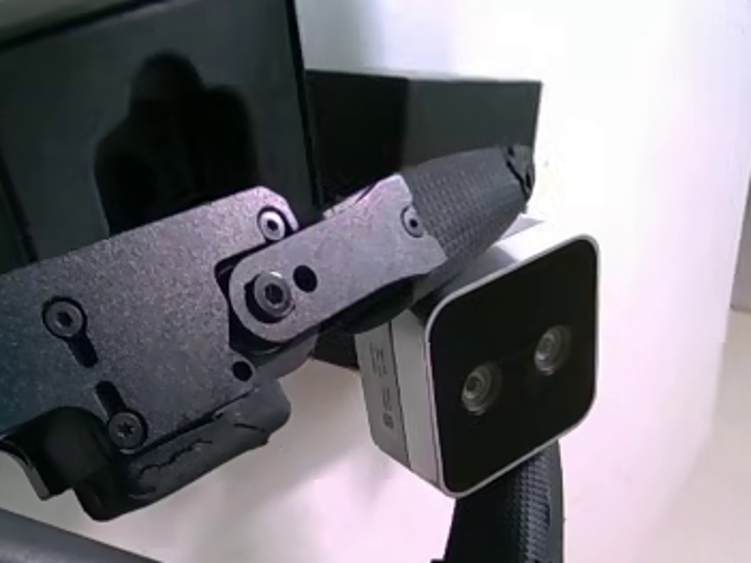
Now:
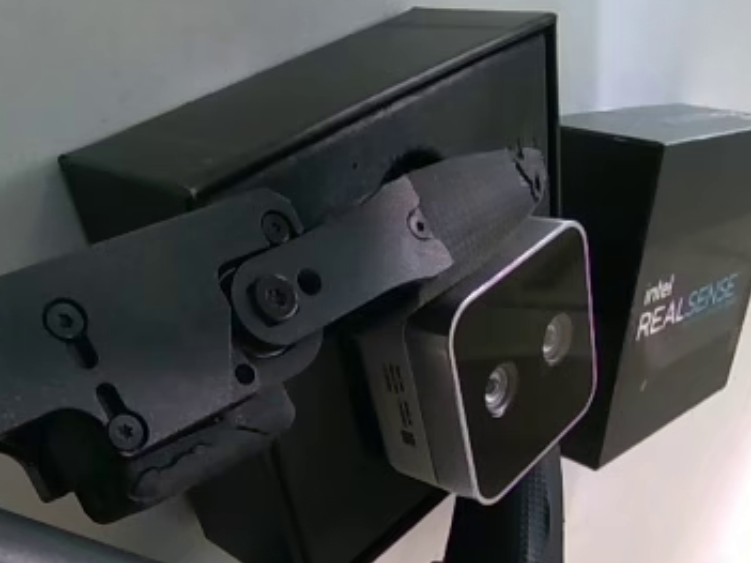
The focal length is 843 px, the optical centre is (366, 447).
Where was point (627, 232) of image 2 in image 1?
[393, 164]
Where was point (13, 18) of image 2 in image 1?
out of view
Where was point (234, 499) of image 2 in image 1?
hidden
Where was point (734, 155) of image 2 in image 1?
[484, 104]
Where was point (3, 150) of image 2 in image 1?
out of view
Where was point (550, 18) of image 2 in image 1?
out of view
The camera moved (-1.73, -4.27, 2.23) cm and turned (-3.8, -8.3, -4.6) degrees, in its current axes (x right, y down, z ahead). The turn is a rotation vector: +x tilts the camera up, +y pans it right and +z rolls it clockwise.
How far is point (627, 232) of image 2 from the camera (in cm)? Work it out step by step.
In image 1: (393, 164)
Lens distortion: small
Corrected for the turn = (393, 164) rotated by (3.8, 8.3, 4.6) degrees = (545, 103)
Parallax in y = 103 - 232 = -129 px
Pixels from centre = 103 - 447 = -344 px
Depth = (focal length · move down - pixels from centre · move ahead) / parallax = (843 · (-4.27) - (-344) · 2.23) / (-129) = (-3599.61 - (-767.12)) / (-129) = -2832.49 / (-129) = 22.0 cm
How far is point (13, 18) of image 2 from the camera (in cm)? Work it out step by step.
In image 1: out of view, so can't triangulate
Depth by eye ≈ 12.8 cm
